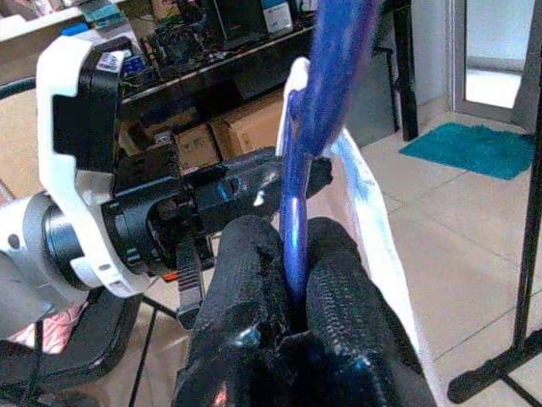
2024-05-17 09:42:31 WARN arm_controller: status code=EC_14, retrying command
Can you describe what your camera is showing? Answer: A black gripper is at a shiny purple-blue object beside some white material, with a white and black robot arm on the left and a tiled floor behind.
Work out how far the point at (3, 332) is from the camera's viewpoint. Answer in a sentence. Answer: The estimated depth of the point at (3, 332) from the camera is 187mm.
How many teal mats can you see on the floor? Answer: There is one teal mat on the floor.
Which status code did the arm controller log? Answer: EC_14
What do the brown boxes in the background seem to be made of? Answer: Cardboard
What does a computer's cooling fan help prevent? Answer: It helps prevent the computer's parts from overheating.
